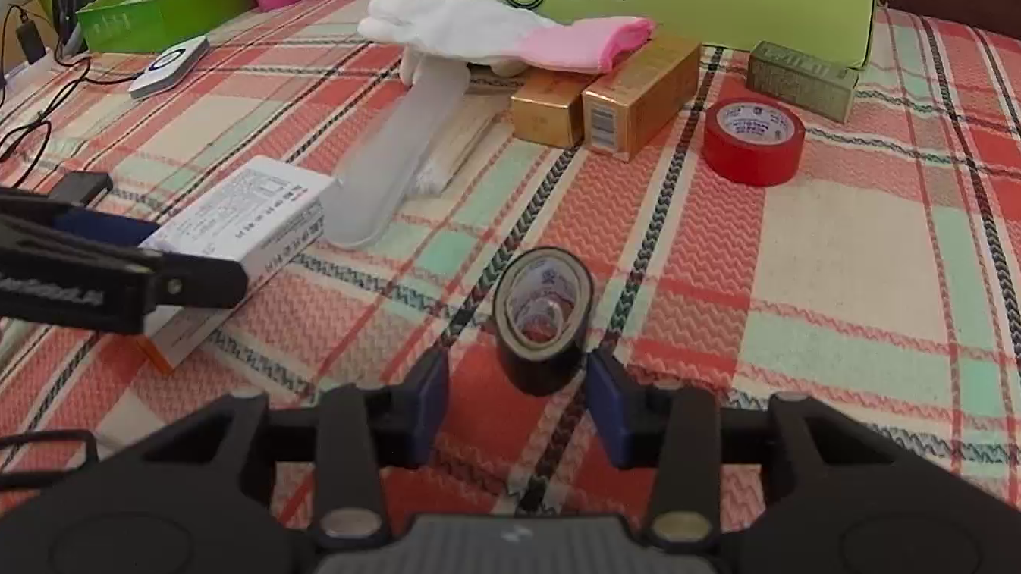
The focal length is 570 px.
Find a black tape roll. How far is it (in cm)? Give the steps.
Location: (545, 293)
Opposite edges: (543, 247), (543, 395)
Apparent size = 395 − 247 = 148 px
Actual size ≈ 4.5 cm
Distance = focal length × actual size / apparent size = 570 × 4.5 / 148 = 17.3 cm
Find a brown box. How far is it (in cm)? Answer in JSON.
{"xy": [629, 104], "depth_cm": 23.4}
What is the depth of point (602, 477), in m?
0.142
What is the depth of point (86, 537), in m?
0.042
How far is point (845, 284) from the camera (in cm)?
18.0
